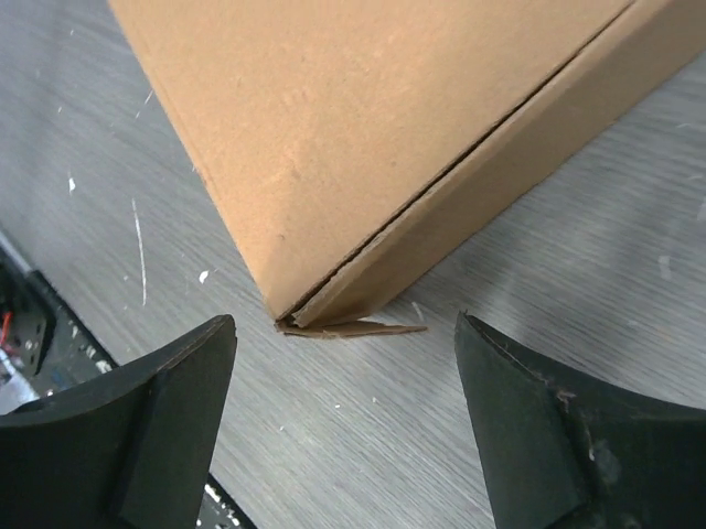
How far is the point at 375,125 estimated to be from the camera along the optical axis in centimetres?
13.2

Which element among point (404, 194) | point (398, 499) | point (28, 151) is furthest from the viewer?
point (28, 151)

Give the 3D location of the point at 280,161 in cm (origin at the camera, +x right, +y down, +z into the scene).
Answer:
(-2.3, -3.8, 15.2)

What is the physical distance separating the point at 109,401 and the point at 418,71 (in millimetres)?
113

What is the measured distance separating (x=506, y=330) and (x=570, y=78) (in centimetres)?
10.1

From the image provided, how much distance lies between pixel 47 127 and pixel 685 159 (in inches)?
18.51

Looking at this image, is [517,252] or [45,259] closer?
[517,252]

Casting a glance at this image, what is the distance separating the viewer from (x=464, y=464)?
0.189 m

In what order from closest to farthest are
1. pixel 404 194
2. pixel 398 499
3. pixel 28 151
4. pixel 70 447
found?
pixel 70 447
pixel 404 194
pixel 398 499
pixel 28 151

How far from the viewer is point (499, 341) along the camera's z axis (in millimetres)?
113

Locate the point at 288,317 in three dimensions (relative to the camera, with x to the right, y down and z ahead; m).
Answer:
(-0.021, 0.017, 0.157)

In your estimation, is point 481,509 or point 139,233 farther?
point 139,233

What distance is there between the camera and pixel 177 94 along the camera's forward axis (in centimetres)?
18.2

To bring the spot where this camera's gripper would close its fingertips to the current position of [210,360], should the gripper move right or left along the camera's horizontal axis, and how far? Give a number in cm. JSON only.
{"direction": "left", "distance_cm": 3.7}

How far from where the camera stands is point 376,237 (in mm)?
136

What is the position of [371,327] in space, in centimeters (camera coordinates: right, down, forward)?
(1.1, 2.6, 19.1)

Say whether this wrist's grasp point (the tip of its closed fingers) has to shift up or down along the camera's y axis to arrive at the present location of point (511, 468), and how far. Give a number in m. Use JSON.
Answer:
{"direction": "down", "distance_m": 0.028}

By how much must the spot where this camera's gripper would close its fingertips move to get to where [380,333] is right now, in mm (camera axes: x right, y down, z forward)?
(17, 12, 51)

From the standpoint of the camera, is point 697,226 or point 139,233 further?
point 139,233

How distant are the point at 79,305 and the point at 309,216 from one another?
321mm

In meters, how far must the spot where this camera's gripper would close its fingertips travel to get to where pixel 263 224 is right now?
0.045

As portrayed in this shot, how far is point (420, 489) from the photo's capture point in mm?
201

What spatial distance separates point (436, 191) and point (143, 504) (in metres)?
0.104

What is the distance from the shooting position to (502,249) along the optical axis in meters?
0.177

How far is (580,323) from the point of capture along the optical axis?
162 mm

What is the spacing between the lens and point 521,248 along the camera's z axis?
17.3cm

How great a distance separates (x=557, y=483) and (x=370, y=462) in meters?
0.154
